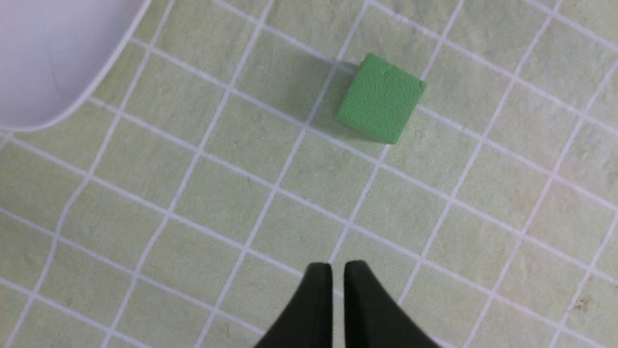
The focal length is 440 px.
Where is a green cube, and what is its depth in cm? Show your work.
Pixel: (385, 92)
Edge pixels: (363, 133), (397, 68)
Apparent size = sqrt((397 - 363)**2 + (133 - 68)**2) = 73 px
True size ~ 3.7 cm
Distance from the camera = focal length * true size / apparent size = 440 * 3.7 / 73 = 22.3 cm
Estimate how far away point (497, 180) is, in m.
0.265
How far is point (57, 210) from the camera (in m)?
0.257
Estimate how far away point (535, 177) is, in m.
0.266
